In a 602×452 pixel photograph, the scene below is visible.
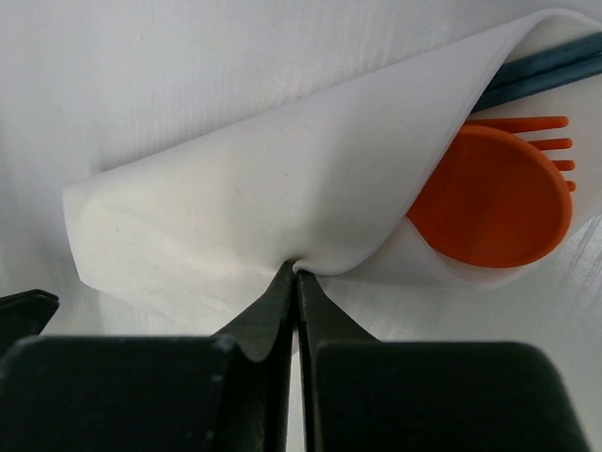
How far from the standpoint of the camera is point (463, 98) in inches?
3.60

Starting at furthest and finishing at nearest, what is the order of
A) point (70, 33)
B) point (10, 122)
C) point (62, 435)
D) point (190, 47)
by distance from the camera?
1. point (10, 122)
2. point (70, 33)
3. point (190, 47)
4. point (62, 435)

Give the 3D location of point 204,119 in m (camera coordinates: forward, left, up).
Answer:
(0.146, 0.036, 0.040)

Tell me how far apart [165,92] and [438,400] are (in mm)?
150

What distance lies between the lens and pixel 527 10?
0.09m

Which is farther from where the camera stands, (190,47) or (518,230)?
(190,47)

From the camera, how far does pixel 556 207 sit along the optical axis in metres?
0.10

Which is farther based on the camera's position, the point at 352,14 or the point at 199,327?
the point at 199,327

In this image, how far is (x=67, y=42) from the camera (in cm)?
16.2

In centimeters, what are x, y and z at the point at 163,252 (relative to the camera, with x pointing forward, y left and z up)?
(15.7, 5.6, -1.1)

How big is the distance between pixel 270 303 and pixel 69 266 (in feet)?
0.59

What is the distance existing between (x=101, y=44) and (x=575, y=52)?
16.1cm

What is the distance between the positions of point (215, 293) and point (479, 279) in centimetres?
9.9

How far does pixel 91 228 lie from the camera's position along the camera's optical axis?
163mm

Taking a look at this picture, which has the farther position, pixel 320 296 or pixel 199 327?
pixel 199 327

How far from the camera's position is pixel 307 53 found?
0.12 m

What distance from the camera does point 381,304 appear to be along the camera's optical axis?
141 millimetres

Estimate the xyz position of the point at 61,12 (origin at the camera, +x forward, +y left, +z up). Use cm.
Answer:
(15.7, 9.8, 8.7)

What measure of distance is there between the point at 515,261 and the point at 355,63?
7.2 cm

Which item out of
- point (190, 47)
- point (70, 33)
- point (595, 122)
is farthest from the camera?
point (70, 33)

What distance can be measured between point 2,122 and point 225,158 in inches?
6.26

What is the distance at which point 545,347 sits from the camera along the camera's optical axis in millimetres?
119

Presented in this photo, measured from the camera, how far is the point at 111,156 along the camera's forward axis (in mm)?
176
